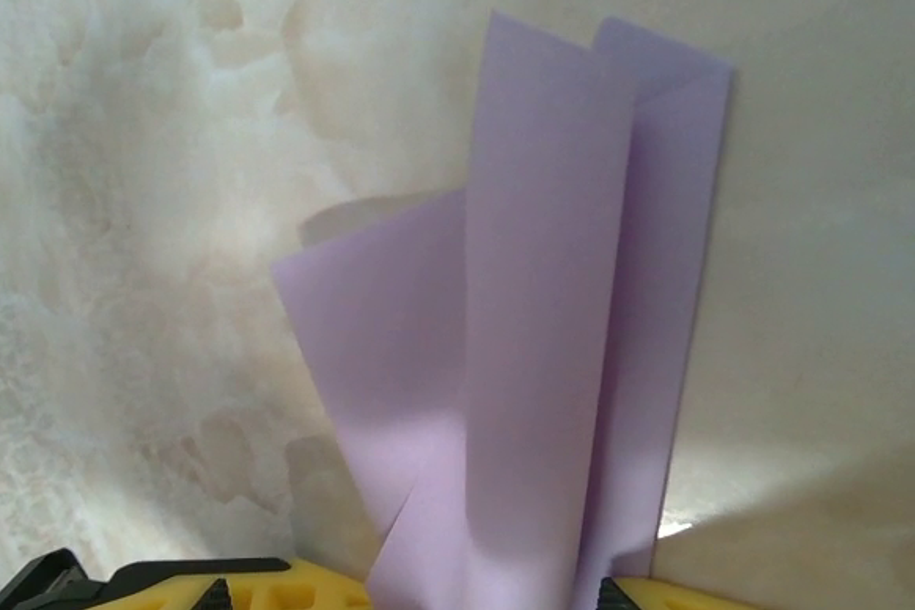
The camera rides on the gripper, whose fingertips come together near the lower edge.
### Is the paper located at 451,321 less than 6cm away from the gripper tips or not? Return a boolean.
True

